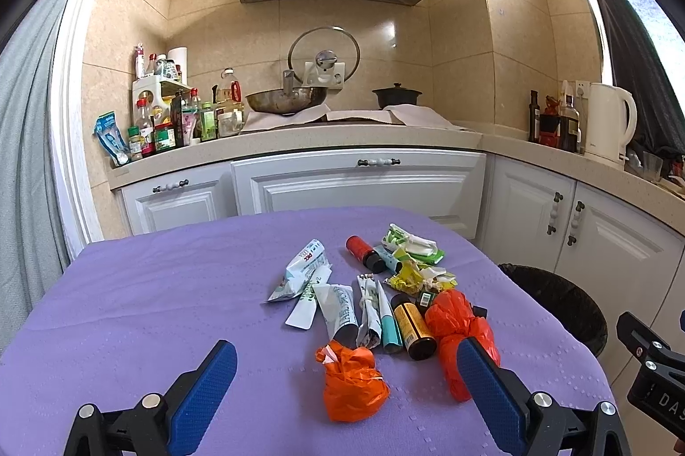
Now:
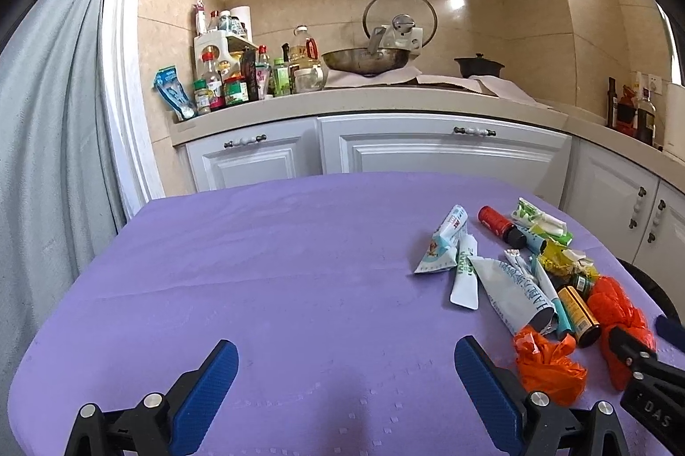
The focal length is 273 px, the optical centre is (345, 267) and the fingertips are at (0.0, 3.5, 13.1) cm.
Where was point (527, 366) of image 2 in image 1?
[326, 374]
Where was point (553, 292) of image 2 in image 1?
[386, 310]
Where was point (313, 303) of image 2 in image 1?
[189, 328]
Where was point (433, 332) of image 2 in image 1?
[266, 347]
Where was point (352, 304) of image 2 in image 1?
[214, 328]
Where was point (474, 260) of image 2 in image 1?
[317, 287]
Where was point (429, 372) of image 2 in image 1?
[255, 378]
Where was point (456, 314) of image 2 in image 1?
[290, 334]
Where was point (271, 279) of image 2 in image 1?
[166, 311]
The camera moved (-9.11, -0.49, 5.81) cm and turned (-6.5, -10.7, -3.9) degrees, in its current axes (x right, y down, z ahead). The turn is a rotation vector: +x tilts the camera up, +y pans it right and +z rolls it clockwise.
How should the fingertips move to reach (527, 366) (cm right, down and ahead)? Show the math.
Match in image 1: (326, 374)
Lens distortion: too large to triangulate
Depth by eye: about 12.8 cm
Right of the camera: about 10.8 cm
Down from the camera: about 5.9 cm
Offset = (right, down, depth) - fingertips = (10.8, 5.9, 12.8) - (0.0, 3.5, 13.1) = (10.8, 2.4, -0.3) cm
Would closing now pinch that exact spot? no
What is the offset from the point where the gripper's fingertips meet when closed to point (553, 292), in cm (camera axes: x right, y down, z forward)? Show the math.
Match in image 1: (386, 310)
Lens distortion: too large to triangulate
Depth by eye: about 17.4 cm
Right of the camera: about 16.9 cm
Down from the camera: about 2.0 cm
Offset = (right, down, depth) - fingertips = (16.9, 2.0, 17.4) - (0.0, 3.5, 13.1) = (16.9, -1.5, 4.3) cm
Would closing now pinch that exact spot? no
